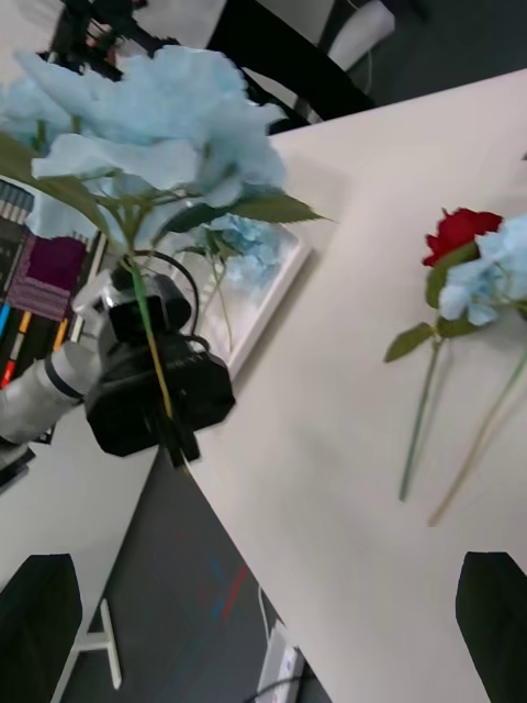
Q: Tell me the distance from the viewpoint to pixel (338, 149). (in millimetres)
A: roughly 740mm
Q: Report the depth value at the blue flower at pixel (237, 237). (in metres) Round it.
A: roughly 0.75m
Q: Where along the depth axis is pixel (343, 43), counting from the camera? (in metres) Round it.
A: roughly 2.08m
